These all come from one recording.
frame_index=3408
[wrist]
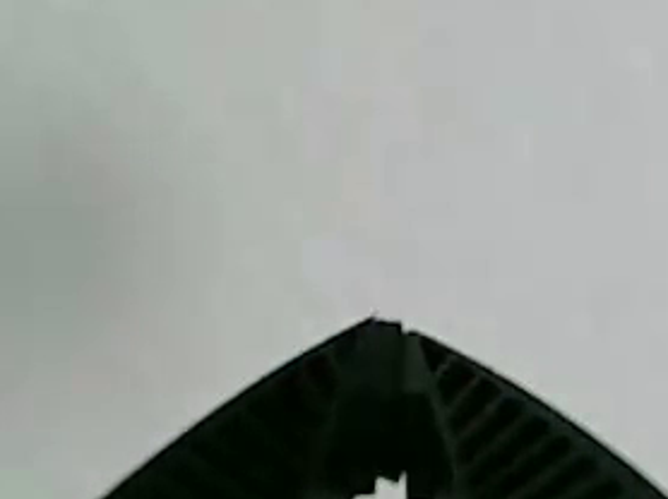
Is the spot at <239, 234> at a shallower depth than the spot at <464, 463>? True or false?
False
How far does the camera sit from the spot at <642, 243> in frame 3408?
19.6 cm or so.
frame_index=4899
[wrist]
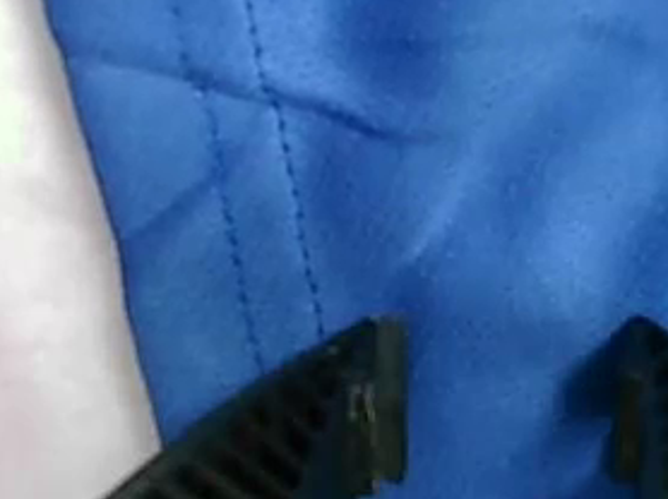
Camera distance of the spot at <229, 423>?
10.7 cm or so.
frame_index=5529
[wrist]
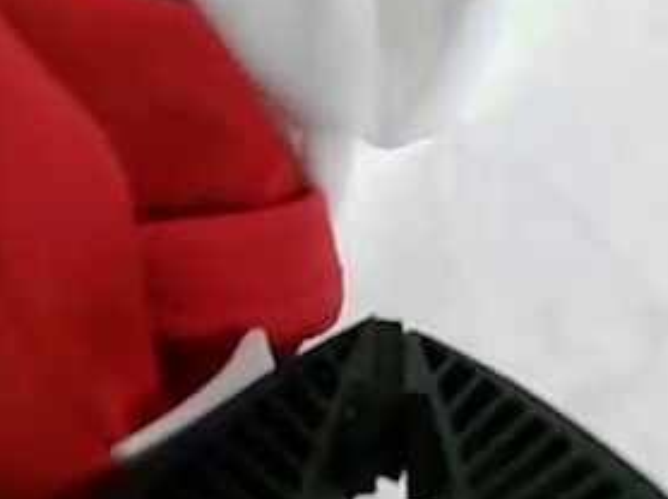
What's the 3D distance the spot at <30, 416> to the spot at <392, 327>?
Around 4.7 cm, point to point.
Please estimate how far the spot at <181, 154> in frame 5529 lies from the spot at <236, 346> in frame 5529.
roughly 2.1 cm
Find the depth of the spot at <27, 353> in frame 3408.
21.1 cm or so.
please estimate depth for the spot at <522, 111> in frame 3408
Close to 19.8 cm.
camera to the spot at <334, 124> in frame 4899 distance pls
Its depth is about 11.4 cm.
